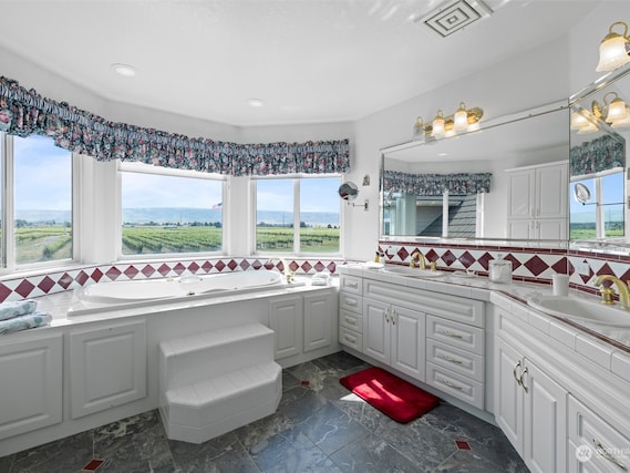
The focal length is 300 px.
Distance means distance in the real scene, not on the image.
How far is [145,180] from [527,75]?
11.8 feet

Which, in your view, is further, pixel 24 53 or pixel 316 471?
pixel 24 53

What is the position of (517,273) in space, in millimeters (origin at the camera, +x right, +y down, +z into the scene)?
(1485, 268, 2255)

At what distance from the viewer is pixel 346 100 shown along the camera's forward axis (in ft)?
9.63

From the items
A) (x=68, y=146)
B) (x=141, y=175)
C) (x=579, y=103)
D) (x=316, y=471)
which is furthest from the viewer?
(x=141, y=175)

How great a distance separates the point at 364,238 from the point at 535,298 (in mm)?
1834

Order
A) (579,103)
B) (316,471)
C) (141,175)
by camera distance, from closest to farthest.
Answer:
(316,471) < (579,103) < (141,175)

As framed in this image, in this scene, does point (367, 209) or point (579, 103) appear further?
point (367, 209)

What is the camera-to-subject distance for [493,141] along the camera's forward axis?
7.75ft

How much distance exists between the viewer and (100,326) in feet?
5.99

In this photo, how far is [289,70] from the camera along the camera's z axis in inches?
93.2

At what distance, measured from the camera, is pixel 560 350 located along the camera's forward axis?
1.26 m

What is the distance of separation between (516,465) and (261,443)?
54.4 inches

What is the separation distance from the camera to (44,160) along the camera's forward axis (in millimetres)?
2462

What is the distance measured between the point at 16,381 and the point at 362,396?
2.14 m

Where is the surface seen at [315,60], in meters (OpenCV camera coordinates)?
(-0.01, -1.32, 2.23)

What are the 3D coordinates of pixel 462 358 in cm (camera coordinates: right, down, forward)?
(98, 81, 203)

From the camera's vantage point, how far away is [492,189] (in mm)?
2371

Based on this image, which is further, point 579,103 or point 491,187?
point 491,187

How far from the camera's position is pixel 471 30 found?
192 cm

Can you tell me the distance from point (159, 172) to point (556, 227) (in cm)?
367

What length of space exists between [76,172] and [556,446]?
388cm

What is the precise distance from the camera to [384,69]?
2370mm
